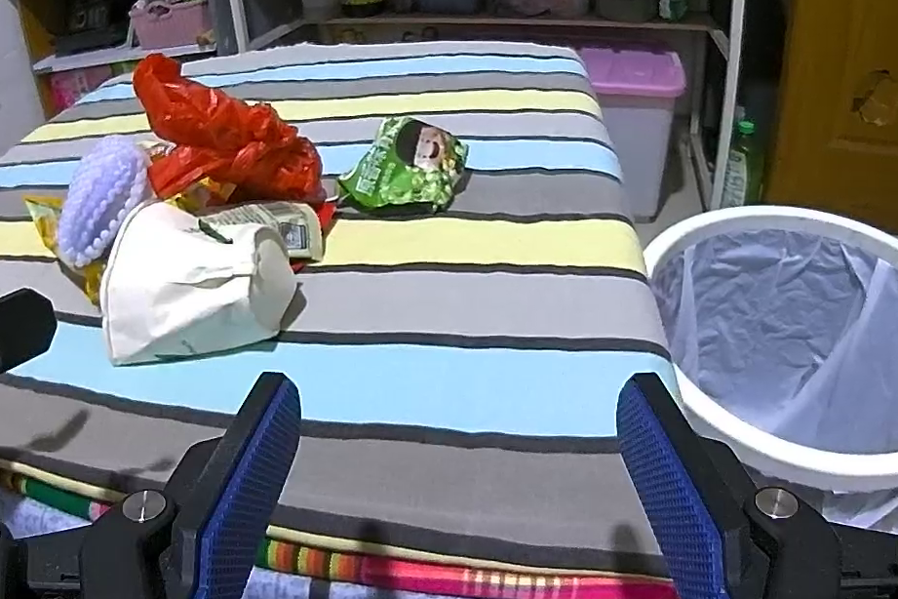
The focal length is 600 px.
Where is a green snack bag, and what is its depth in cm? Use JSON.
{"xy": [411, 162], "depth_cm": 34.8}
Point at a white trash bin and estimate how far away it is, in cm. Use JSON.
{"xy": [824, 346], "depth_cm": 41.0}
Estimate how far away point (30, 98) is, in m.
1.354
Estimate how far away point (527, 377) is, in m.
0.229
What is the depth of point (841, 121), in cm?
103.9
